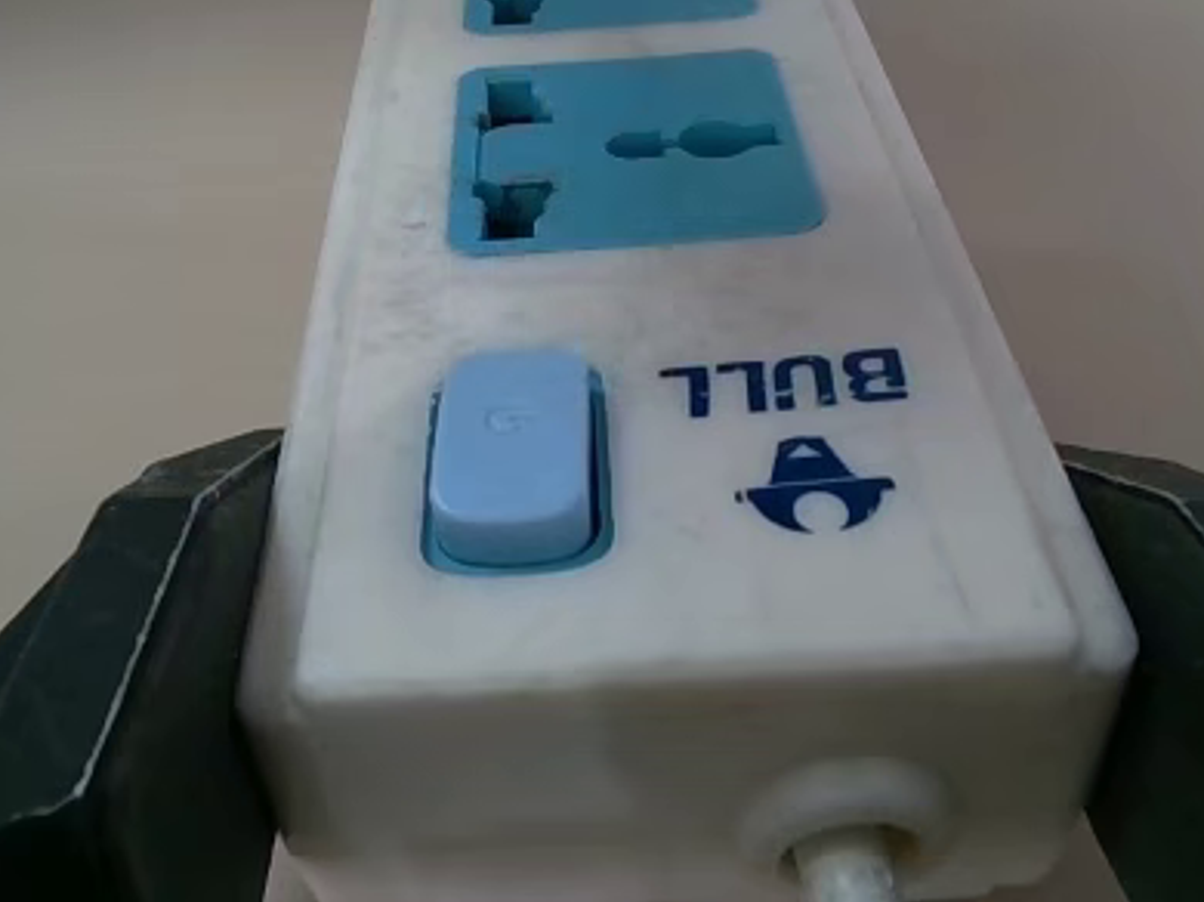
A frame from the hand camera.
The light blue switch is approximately 1.1 cm in width.
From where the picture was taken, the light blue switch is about 7.7 cm away.
